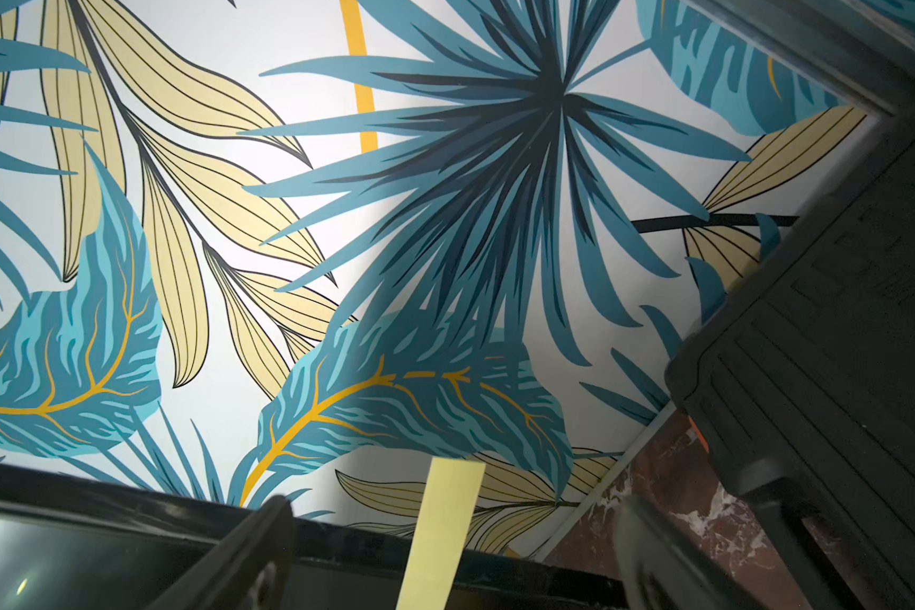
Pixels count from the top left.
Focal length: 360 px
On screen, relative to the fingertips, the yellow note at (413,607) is lower.
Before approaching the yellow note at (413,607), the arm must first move 1 inch to the left and 3 inches down.
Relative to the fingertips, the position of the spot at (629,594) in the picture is lower.
